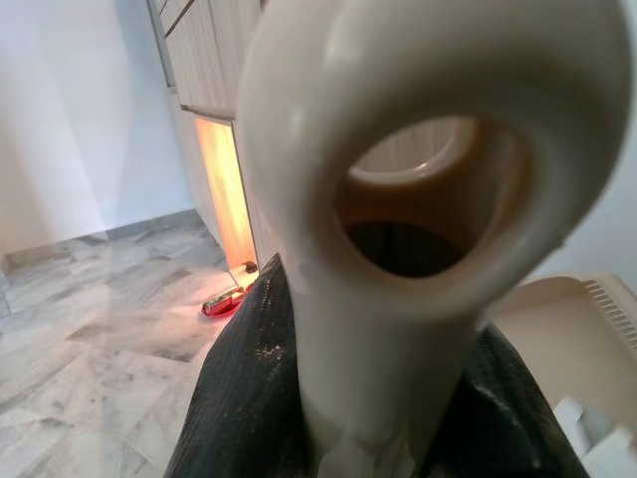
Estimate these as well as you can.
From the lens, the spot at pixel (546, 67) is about 4.9 centimetres away.
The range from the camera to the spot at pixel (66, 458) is 102.2 centimetres.
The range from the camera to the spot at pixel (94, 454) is 102.2 centimetres.
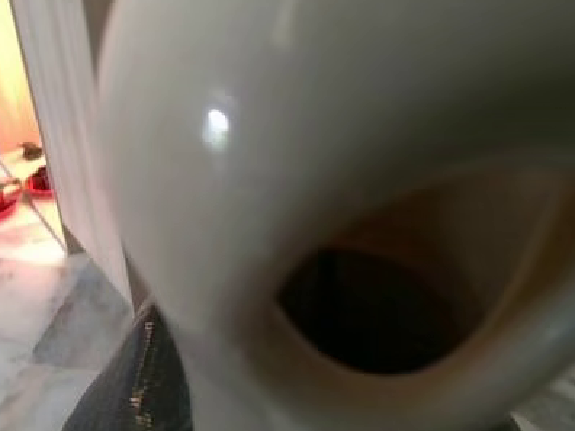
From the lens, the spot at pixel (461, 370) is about 6.4 centimetres away.
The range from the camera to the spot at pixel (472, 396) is 6.3 centimetres.
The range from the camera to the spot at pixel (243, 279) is 6.4 centimetres.
